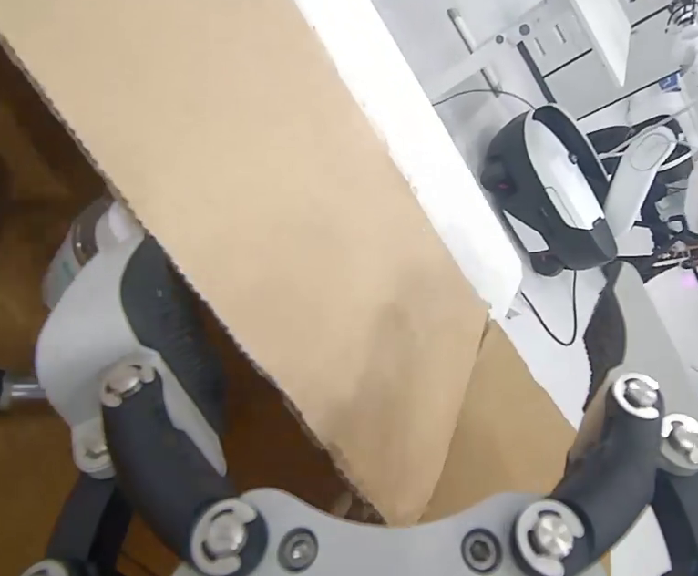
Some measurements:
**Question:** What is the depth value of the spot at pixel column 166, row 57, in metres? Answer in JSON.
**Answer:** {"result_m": 0.123}

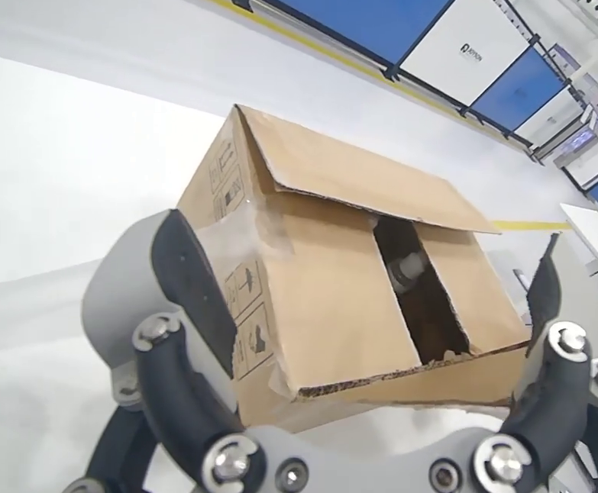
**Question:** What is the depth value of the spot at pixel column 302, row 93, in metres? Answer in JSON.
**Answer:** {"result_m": 2.039}

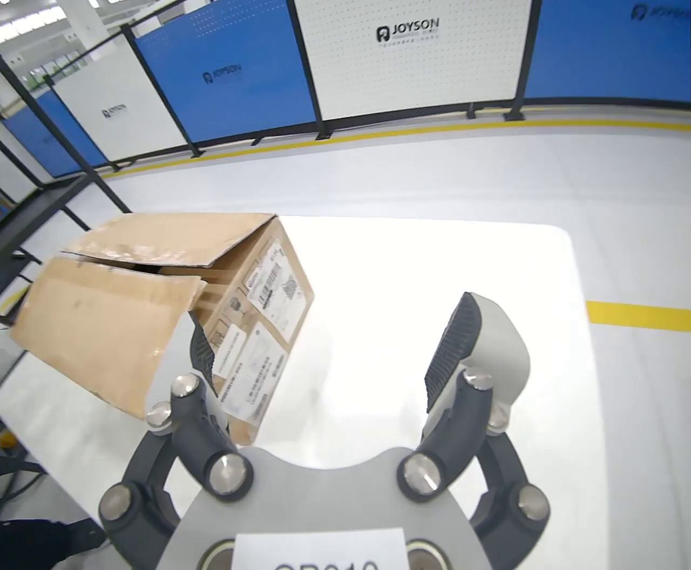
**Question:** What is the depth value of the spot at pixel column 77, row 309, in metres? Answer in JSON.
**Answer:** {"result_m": 0.274}

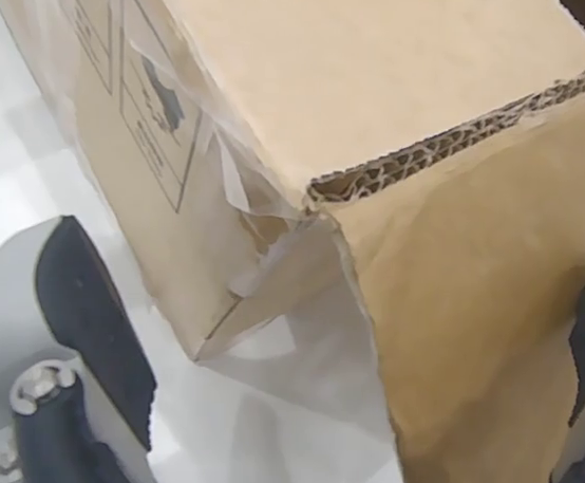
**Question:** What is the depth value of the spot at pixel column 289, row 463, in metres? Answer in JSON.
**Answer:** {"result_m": 0.225}

